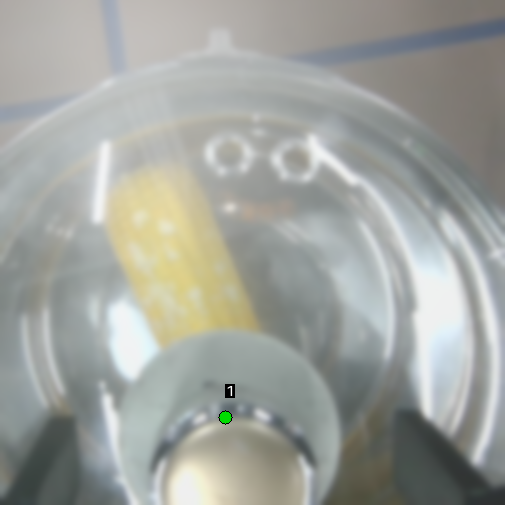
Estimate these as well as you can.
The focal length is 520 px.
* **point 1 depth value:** 5.4 in
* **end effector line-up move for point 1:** 0.1 in left and 0.5 in up
